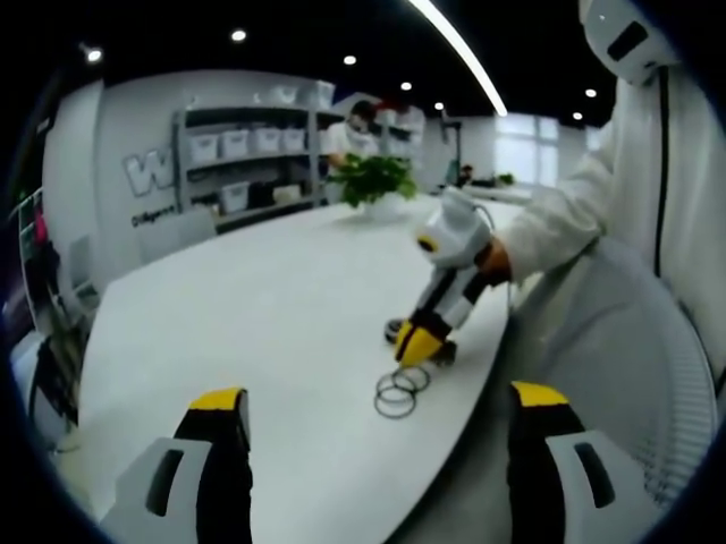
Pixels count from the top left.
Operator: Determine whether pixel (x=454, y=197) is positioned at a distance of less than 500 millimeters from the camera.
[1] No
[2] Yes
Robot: [2]
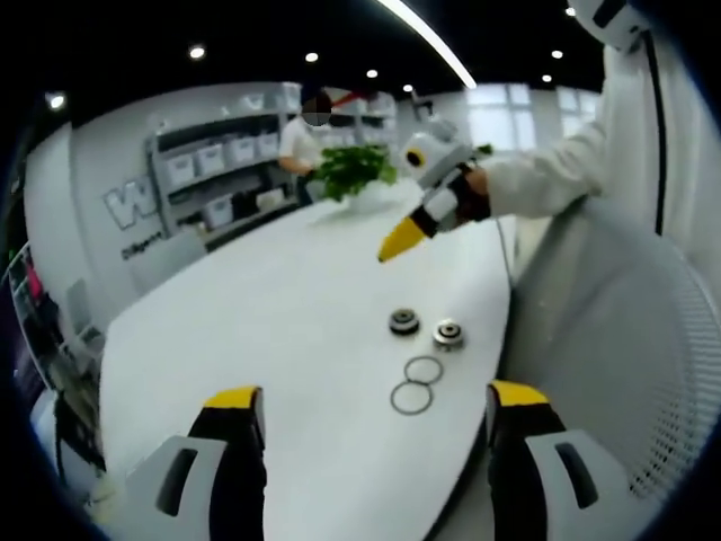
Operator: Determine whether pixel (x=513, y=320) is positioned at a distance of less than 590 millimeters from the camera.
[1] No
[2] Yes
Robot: [2]
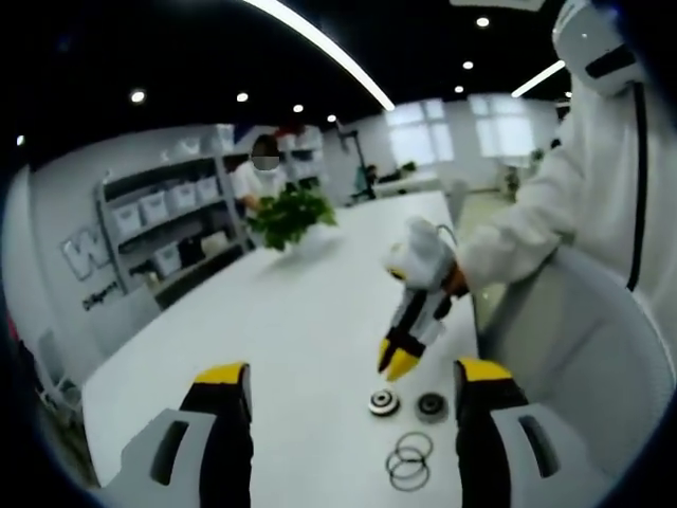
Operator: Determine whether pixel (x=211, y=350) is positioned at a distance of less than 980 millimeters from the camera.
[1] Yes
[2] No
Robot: [1]
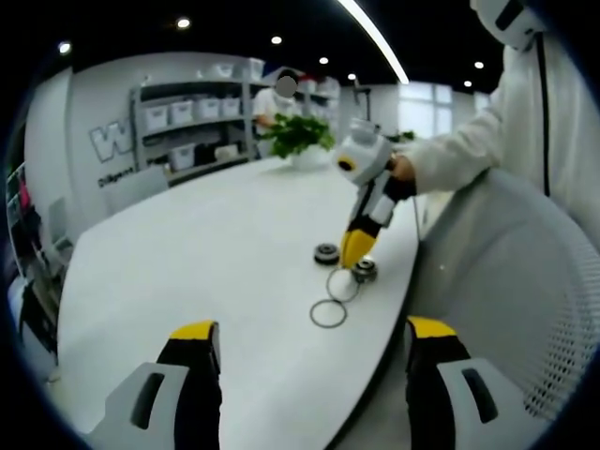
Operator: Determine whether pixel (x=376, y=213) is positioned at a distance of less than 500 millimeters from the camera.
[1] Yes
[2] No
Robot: [1]
